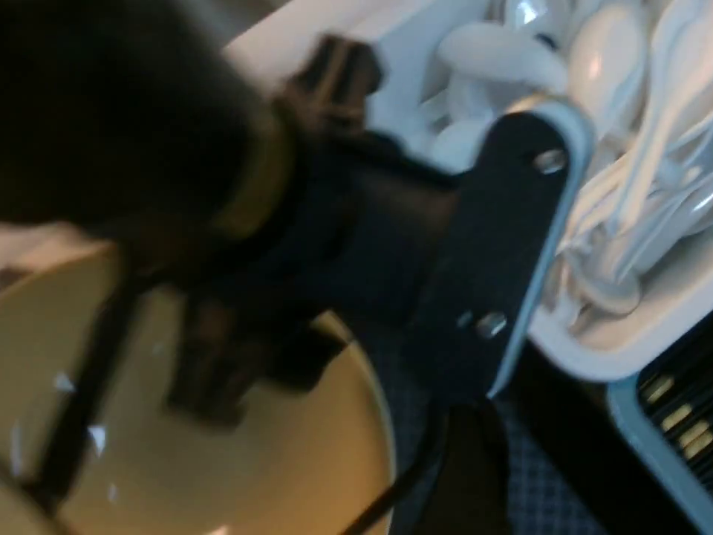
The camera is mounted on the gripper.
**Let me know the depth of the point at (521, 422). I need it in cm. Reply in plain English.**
Roughly 40.1cm.

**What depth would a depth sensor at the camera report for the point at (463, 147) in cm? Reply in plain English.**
It's 37.8cm away.

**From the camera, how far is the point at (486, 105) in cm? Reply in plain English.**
39.2cm or so.

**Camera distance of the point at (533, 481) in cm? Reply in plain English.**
Somewhere near 39.4cm.

